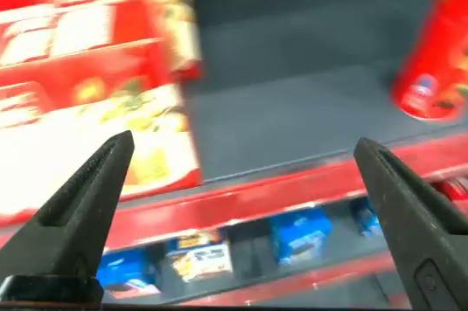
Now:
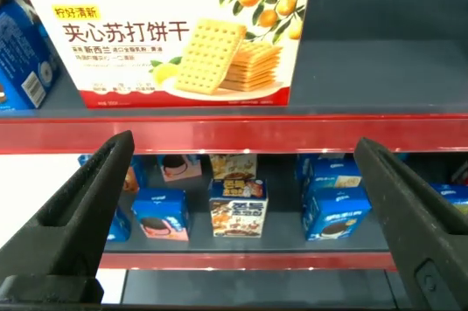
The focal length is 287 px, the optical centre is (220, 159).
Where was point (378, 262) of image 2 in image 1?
[351, 269]
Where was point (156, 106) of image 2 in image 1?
hidden
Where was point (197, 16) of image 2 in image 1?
[61, 138]
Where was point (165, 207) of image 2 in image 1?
[125, 271]
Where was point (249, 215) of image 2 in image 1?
[213, 258]
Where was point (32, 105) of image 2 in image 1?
out of view
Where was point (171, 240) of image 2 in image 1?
[142, 296]
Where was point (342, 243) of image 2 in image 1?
[314, 259]
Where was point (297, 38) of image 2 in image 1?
[183, 131]
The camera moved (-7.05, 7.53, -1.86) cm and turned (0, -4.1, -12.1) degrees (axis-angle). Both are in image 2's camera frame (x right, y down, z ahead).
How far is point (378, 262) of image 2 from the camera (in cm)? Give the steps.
Match in image 1: (351, 269)
Lens distortion: small
Corrected for the turn = (351, 269) rotated by (0, 4.1, 12.1) degrees = (349, 301)
Disparity in y = 301 - 262 = 39 px
Pixels from centre = 301 - 159 = 142 px
Depth = (focal length · move down - pixels from centre · move ahead) / disparity = (287 · 7.53 - 142 · (-1.86)) / 39 = (2161.11 - (-264.12)) / 39 = 2425.23 / 39 = 62.2 cm
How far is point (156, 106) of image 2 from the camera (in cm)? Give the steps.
Match in image 1: hidden, so can't triangulate
Depth by eye ≈ 29.0 cm
